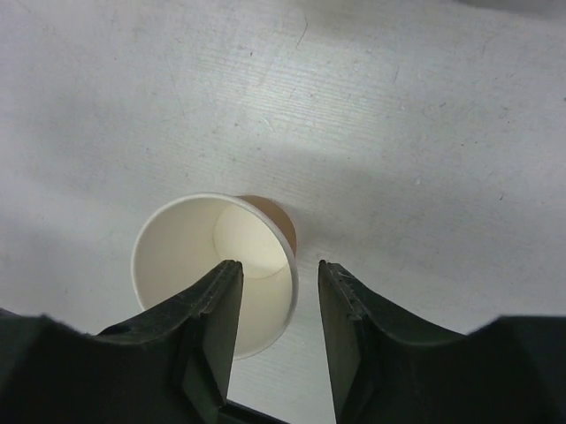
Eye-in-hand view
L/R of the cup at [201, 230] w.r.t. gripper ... left
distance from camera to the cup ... 237 millimetres
